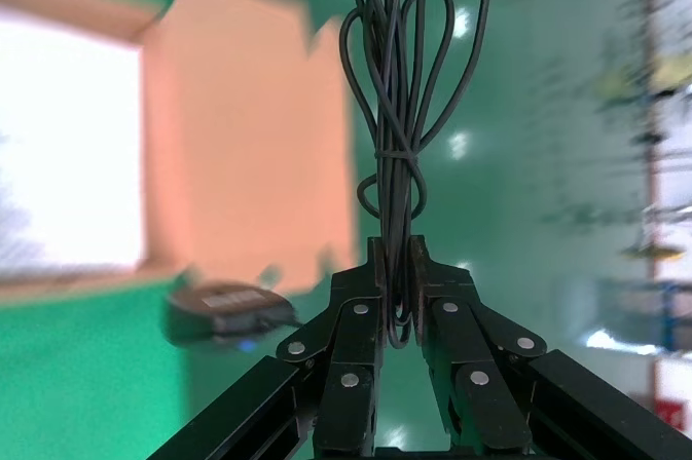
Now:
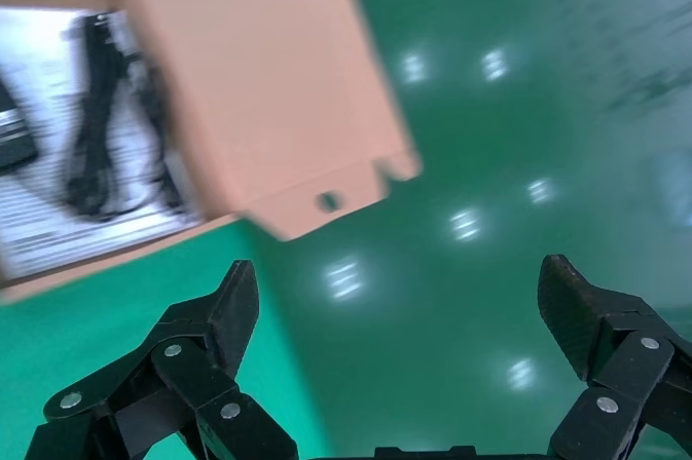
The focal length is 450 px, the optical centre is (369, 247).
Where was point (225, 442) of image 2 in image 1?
on the gripper
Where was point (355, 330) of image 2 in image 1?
hidden
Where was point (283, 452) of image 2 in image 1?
on the gripper
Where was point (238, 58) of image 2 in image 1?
[228, 131]
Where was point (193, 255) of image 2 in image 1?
[125, 290]
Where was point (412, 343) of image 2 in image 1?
hidden
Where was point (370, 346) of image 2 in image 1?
hidden
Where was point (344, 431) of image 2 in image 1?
out of view
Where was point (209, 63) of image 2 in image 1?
[201, 129]
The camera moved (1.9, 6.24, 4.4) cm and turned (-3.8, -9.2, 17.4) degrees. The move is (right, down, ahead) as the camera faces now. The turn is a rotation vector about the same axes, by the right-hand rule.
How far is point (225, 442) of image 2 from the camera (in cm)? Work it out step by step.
Same point in image 1: it moves with the camera, so can't triangulate
Depth ≈ 7.5 cm
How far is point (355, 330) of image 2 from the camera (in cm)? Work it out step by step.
Same point in image 1: hidden, so can't triangulate
Depth ≈ 53.3 cm
